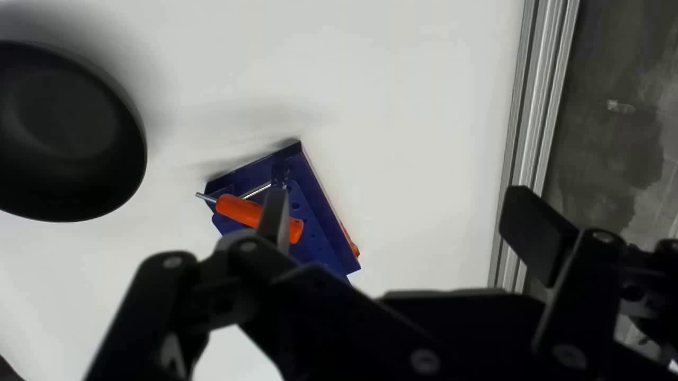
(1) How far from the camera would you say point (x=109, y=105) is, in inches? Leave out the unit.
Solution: 16.4
